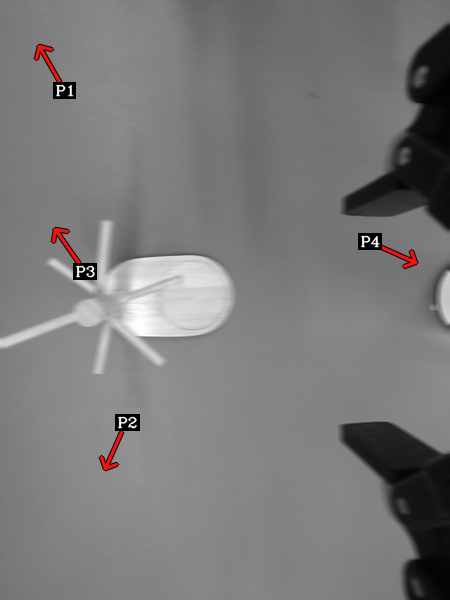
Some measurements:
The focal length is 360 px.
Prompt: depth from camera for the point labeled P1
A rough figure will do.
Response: Roughly 57cm

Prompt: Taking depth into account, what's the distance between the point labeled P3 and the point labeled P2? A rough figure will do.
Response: Roughly 41cm

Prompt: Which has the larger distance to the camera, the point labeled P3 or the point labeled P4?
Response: The point labeled P4

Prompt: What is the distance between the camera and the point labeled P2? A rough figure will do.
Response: Roughly 62cm

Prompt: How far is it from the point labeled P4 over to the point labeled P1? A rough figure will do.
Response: Roughly 76cm

